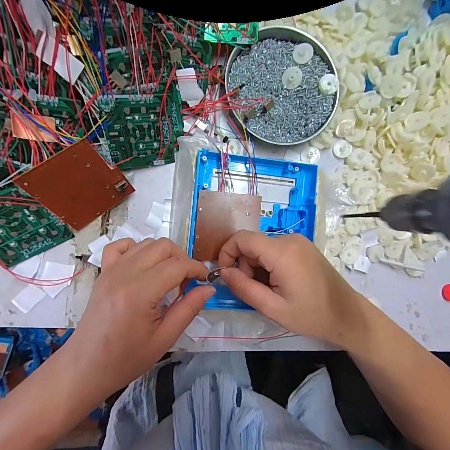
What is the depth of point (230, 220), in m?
0.246
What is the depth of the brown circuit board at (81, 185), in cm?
22.8
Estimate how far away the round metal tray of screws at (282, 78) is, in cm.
28.2
